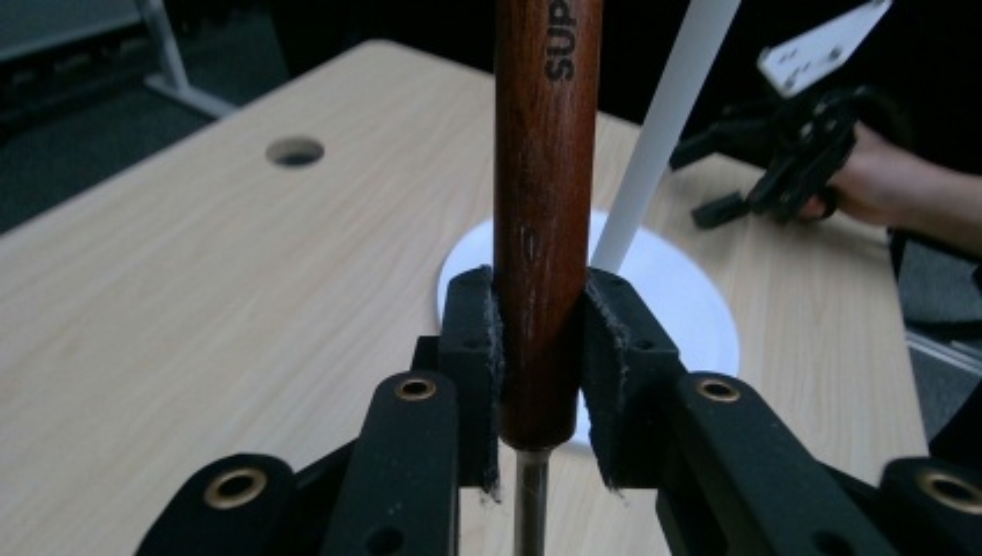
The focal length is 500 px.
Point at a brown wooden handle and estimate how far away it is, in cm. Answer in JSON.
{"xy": [547, 54], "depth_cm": 8.1}
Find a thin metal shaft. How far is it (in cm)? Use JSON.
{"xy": [533, 457], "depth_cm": 9.9}
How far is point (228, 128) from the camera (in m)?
0.453
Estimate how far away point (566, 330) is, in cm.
9.4
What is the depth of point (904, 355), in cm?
37.8
